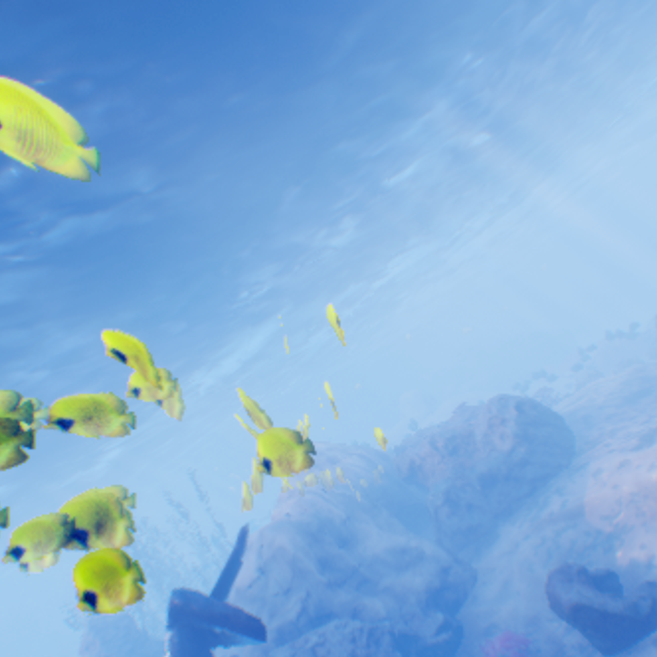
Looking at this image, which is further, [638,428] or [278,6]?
[638,428]

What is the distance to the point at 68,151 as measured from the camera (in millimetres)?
3372

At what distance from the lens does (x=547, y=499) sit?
1606 centimetres

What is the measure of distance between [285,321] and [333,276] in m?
4.55

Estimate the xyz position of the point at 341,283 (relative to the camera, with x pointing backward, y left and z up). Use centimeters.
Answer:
(-3695, -83, 231)

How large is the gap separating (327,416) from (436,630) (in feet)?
185

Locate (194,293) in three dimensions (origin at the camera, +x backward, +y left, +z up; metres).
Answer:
(-24.65, 5.00, 1.15)

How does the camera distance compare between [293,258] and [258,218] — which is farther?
[293,258]

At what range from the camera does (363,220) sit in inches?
1139

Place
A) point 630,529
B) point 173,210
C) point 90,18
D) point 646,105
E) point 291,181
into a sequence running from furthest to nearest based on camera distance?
1. point 646,105
2. point 291,181
3. point 173,210
4. point 630,529
5. point 90,18

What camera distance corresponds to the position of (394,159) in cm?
2465

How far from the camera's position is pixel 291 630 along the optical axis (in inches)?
586

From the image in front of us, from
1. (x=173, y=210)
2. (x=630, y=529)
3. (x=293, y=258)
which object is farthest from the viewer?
(x=293, y=258)

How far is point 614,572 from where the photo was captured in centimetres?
1239

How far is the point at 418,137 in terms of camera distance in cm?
2414

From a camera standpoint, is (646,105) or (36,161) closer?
(36,161)

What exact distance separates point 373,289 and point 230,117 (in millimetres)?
28406

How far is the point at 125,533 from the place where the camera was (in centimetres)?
492

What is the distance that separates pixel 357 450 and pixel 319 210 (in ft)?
30.3

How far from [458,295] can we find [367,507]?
197ft

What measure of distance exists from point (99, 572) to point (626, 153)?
2376 inches

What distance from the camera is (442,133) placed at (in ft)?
82.7

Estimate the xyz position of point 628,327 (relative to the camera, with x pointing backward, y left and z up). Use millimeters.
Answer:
(-32269, -15424, -92)
